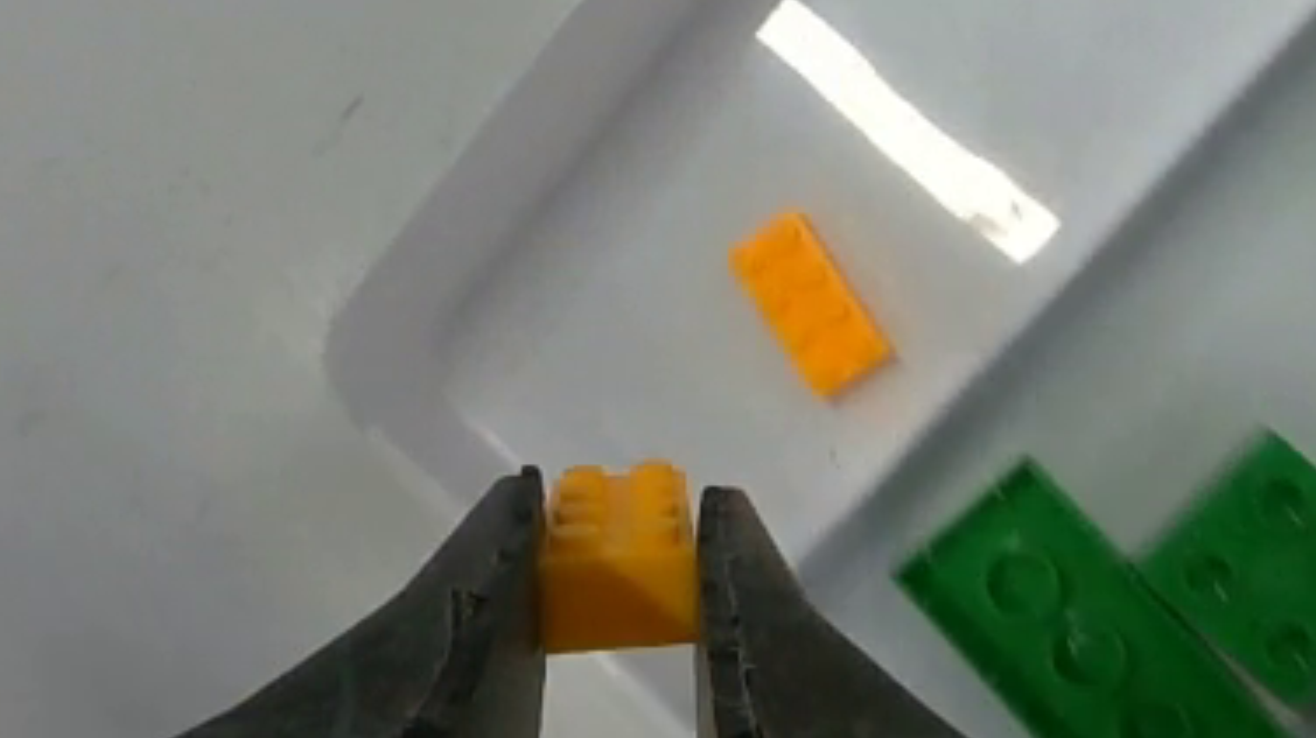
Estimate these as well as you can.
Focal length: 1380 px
Measured across, the small orange brick at (778, 264) comes to 1.5 centimetres.
The longest measurement of the small orange brick at (778, 264) is around 3.3 centimetres.
